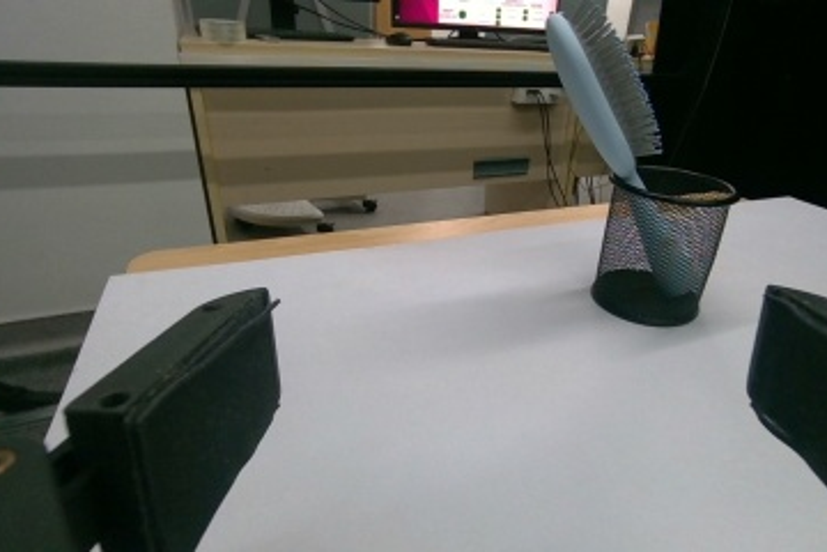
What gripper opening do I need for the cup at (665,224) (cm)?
7.8
